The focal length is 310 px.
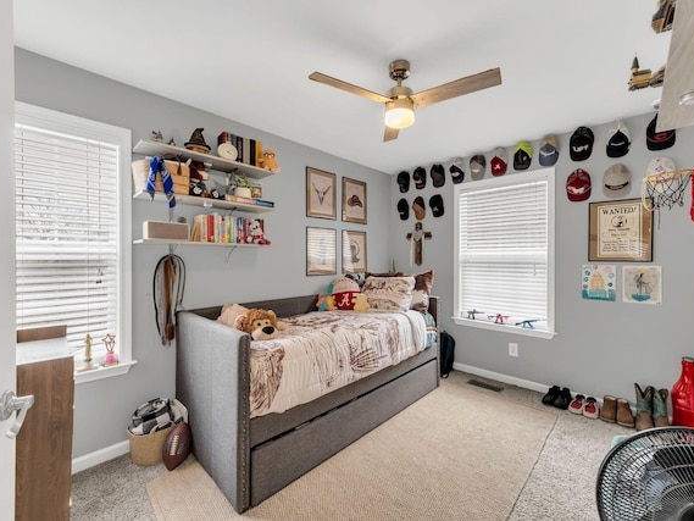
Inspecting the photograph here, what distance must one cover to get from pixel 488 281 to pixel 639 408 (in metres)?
1.58

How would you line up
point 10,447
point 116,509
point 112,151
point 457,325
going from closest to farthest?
point 10,447 → point 116,509 → point 112,151 → point 457,325

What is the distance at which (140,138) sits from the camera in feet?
7.42

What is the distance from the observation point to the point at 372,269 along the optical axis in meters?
4.08

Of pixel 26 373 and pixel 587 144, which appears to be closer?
pixel 26 373

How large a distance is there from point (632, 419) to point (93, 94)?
448cm

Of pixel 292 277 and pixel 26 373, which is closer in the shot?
pixel 26 373

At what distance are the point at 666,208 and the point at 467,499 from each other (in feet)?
8.49

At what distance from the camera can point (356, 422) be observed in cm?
225

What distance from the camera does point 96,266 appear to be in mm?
2112

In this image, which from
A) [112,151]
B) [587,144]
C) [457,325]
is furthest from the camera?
[457,325]

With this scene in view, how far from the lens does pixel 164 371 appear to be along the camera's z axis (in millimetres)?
2334

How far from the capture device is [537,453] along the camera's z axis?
2.06m

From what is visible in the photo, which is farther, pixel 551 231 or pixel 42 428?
pixel 551 231

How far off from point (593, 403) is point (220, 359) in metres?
2.94

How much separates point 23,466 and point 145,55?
2.09 m

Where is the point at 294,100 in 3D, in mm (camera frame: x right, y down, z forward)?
(-382, -1178, 2339)

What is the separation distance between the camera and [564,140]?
285cm

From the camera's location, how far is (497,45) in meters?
1.68

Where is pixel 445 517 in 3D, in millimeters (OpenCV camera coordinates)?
(505, 1308, 1581)

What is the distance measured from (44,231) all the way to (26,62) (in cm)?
95

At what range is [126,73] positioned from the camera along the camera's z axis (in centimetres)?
207

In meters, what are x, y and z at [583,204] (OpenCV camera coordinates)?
(2.14, -0.51, 2.75)
